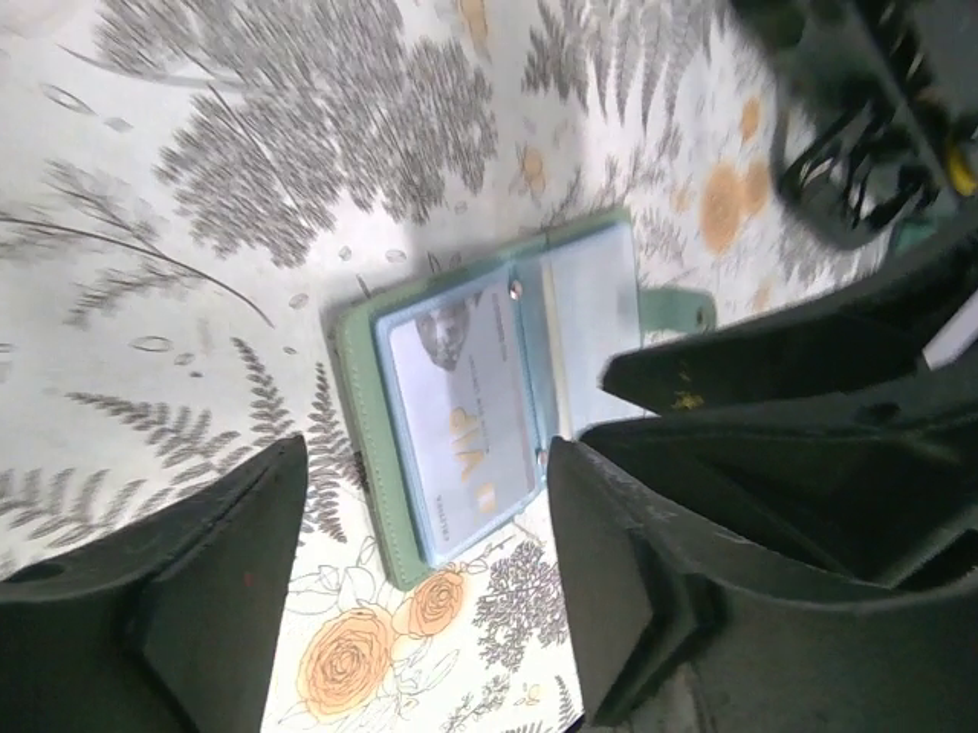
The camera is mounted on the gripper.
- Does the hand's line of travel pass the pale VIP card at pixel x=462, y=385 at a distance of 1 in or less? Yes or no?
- no
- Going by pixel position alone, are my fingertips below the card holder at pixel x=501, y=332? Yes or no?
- yes
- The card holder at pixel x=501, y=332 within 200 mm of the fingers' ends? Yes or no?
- yes
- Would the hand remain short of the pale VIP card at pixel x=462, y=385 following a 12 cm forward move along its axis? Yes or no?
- no
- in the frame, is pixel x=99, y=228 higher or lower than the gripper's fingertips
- higher
